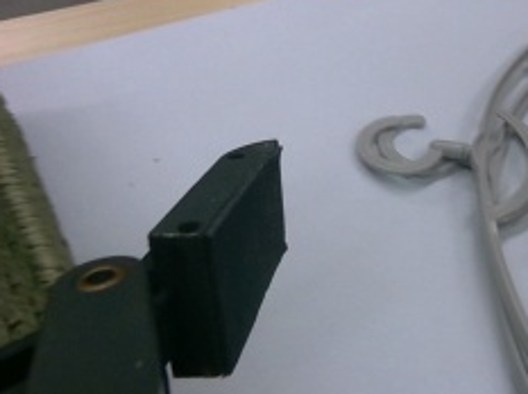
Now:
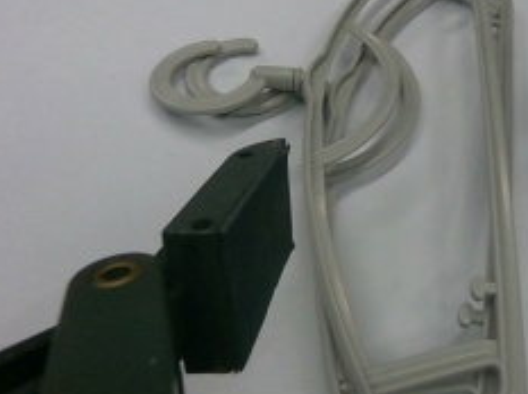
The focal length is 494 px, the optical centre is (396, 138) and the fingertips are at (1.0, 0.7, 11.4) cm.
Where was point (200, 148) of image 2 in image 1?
[396, 198]
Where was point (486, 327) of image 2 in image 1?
out of view
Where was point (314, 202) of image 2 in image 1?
[495, 245]
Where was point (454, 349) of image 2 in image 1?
out of view
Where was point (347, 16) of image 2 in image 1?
[494, 100]
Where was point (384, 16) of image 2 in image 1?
[517, 100]
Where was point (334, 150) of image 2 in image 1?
[503, 208]
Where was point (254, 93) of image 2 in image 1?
[436, 161]
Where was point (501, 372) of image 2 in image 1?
out of view
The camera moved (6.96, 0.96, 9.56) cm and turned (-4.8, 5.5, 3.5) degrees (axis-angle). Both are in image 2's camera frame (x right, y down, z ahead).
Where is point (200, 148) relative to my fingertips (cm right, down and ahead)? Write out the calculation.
Same point in image 1: (396, 198)
Lens distortion: small
Corrected for the turn = (396, 198) rotated by (4.8, -5.5, -3.5) degrees = (351, 158)
Shift in x = 351 - 200 = 151 px
Pixels from centre = 351 - 396 = -45 px
Depth = (focal length * move right - pixels from centre * move ahead) / shift = (494 * 6.96 - (-45) * 9.56) / 151 = (3438.24 - (-430.2)) / 151 = 3868.44 / 151 = 25.6 cm
Right of the camera = (x - centre x) * depth / focal length = (200 - 396) * 25.6 / 494 = -10.2 cm
Down from the camera = (y - centre y) * depth / focal length = (148 - 138) * 25.6 / 494 = 0.5 cm
Offset = (right, down, depth) - fingertips = (-10.2, 0.5, 25.6) - (1.0, 0.7, 11.4) = (-11.2, -0.2, 14.2) cm
Between the fingers? no
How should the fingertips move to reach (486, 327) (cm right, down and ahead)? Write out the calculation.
Same point in image 1: out of view, so can't triangulate
Depth by eye: about 19.4 cm
Right of the camera = (x - centre x) * depth / focal length = (486 - 396) * 19.4 / 494 = 3.5 cm
Down from the camera = (y - centre y) * depth / focal length = (327 - 138) * 19.4 / 494 = 7.4 cm
Offset = (right, down, depth) - fingertips = (3.5, 7.4, 19.4) - (1.0, 0.7, 11.4) = (2.5, 6.7, 8.0) cm
Between the fingers? no
